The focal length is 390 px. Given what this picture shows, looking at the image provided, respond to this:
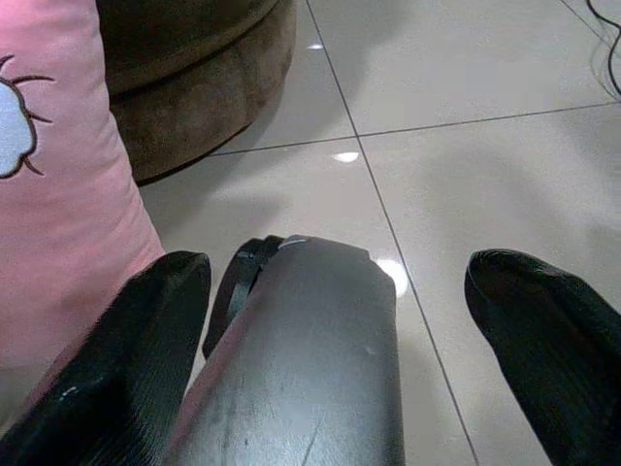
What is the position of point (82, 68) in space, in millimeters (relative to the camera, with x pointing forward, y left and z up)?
(272, 157, 113)

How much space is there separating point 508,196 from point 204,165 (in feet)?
1.55

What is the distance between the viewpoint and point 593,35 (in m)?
0.80

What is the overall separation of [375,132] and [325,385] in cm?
59.6

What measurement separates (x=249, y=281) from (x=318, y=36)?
0.74 meters

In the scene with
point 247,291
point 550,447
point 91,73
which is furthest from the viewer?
point 91,73

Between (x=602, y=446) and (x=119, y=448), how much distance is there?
76 mm

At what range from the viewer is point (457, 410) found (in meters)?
0.44

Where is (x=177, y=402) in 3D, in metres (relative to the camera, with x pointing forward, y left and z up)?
(0.080, 0.027, -0.035)

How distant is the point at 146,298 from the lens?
0.07 meters

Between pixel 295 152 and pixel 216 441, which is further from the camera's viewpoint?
pixel 295 152

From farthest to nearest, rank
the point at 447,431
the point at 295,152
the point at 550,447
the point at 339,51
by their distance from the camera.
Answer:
the point at 339,51 → the point at 295,152 → the point at 447,431 → the point at 550,447

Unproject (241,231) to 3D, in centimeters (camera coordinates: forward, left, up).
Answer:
(55.3, 9.6, -0.2)

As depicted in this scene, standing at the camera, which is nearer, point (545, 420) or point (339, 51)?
point (545, 420)

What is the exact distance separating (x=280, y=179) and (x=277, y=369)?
0.50m

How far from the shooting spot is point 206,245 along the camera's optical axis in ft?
1.77

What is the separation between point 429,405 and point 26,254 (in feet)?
1.38

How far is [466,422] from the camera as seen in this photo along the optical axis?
1.413ft

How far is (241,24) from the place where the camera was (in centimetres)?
45.3

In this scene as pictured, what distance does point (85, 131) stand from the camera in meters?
0.29

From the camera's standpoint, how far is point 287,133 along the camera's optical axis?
2.159 ft

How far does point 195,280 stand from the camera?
92 mm

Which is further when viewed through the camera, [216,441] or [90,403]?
[216,441]
